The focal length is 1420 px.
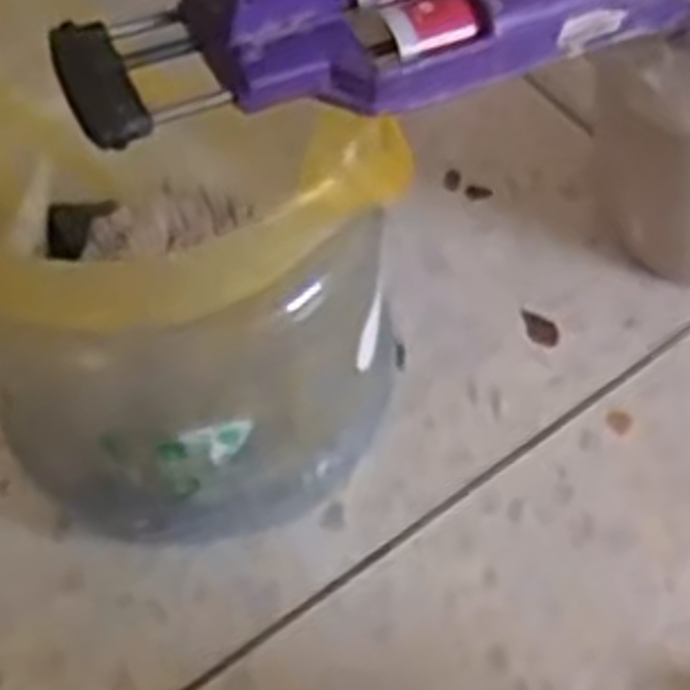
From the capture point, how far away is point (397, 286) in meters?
1.010

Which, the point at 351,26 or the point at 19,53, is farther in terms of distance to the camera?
the point at 19,53

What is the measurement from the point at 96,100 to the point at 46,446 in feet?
0.842

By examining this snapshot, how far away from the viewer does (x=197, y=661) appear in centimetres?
85.7

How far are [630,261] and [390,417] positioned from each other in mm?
211

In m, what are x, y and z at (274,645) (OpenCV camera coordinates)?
(-0.040, 0.174, 0.856)

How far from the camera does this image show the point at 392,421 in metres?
0.944

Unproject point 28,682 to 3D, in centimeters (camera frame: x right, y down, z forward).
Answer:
(-18.1, 19.3, 86.3)

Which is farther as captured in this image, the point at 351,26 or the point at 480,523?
the point at 480,523

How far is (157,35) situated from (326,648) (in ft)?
1.217

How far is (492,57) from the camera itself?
0.697 m

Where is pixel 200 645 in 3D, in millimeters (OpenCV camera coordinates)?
(-83, 174, 861)

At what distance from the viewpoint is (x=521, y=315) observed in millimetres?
979

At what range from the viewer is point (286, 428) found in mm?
814

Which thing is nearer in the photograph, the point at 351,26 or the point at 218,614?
the point at 351,26

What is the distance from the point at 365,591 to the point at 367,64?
0.342m

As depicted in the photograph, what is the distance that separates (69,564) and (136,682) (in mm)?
90

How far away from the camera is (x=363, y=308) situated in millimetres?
813

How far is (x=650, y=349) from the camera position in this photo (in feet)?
3.170

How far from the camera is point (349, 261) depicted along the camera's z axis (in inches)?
31.09

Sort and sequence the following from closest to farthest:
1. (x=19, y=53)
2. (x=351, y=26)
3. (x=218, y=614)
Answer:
(x=351, y=26) → (x=19, y=53) → (x=218, y=614)

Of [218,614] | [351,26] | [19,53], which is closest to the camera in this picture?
[351,26]

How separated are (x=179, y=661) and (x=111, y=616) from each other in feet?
0.172
